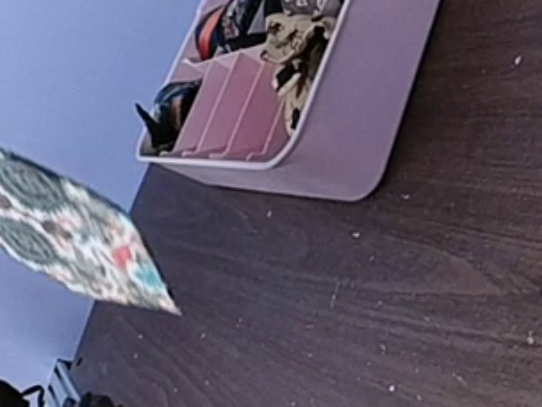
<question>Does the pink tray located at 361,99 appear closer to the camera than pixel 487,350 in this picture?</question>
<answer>no</answer>
